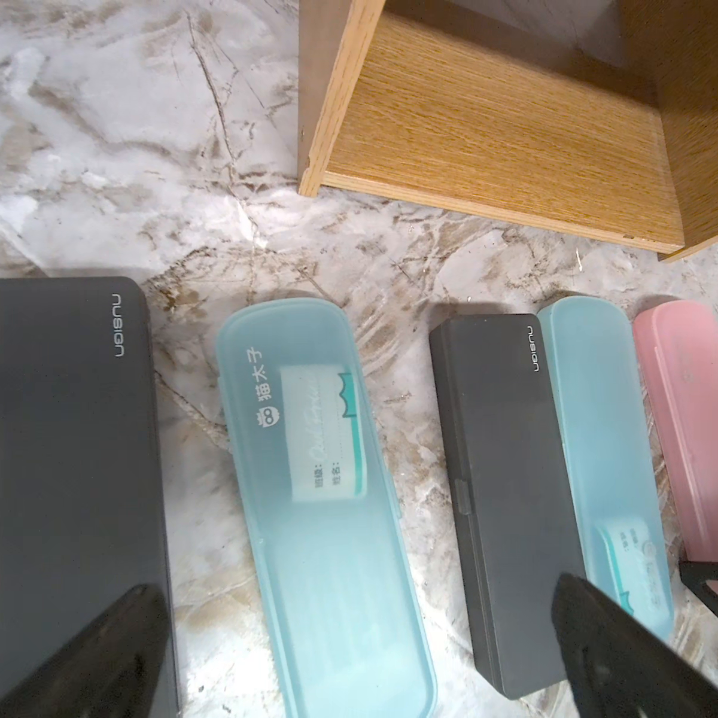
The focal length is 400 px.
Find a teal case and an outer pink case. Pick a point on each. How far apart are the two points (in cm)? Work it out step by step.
Teal case: pixel (317, 492), depth ≈ 20.0 cm
Outer pink case: pixel (700, 425), depth ≈ 29.7 cm
Offset in the image plane ≈ 27.4 cm
Depth offset = 29.7 - 20.0 = 9.7 cm
Distance = sqrt(offset in the image plane^2 + depth offset^2) = sqrt(27.4^2 + 9.7^2) = 29.1 cm
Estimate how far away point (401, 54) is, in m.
0.261
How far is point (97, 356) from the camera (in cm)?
17.3
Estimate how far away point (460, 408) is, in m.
0.228
